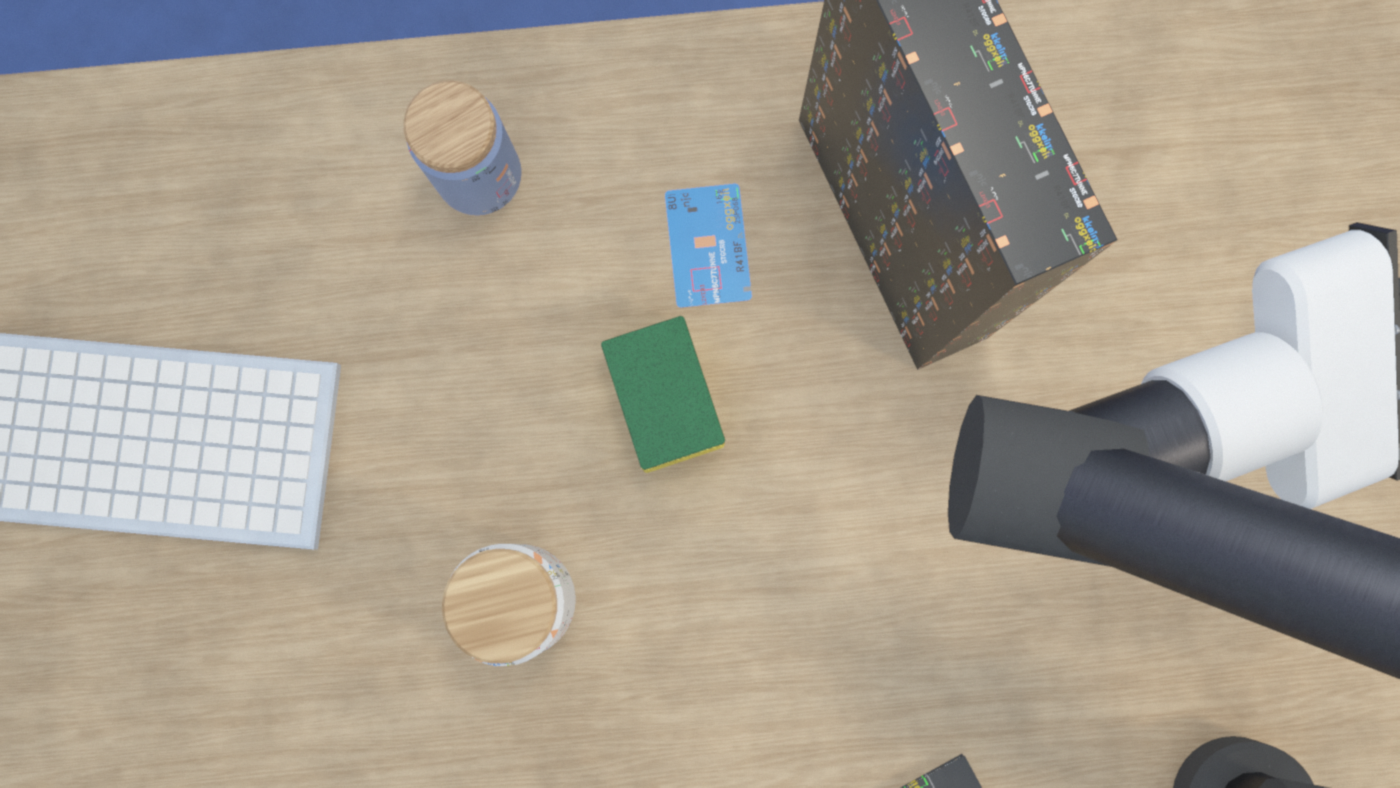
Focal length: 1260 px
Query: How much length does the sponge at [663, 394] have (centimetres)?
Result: 9.4
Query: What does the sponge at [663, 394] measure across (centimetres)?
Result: 6.0
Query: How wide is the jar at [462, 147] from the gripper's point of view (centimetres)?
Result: 6.2
